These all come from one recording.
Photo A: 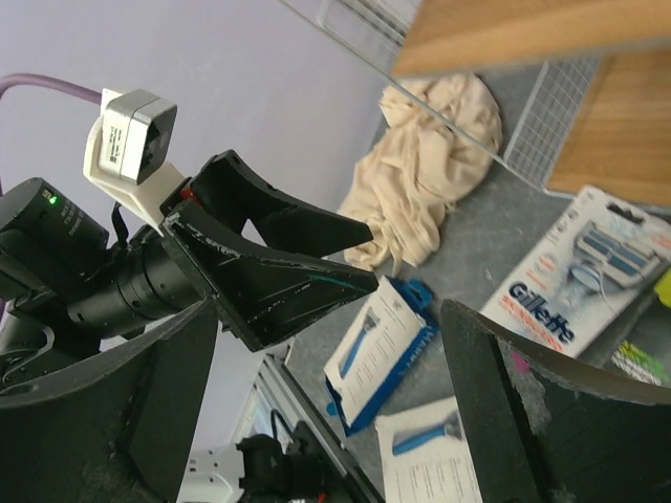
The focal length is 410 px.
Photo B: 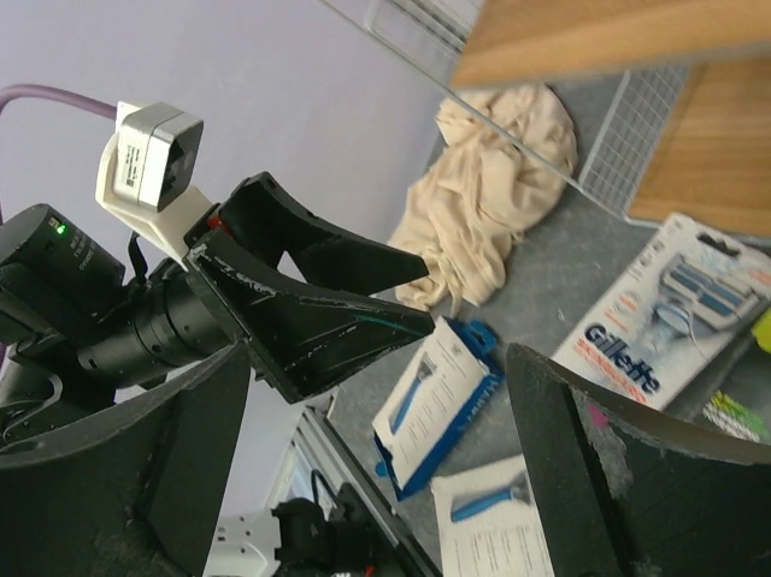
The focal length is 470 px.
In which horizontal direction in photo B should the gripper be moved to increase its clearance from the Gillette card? Left.
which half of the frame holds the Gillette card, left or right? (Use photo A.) Right.
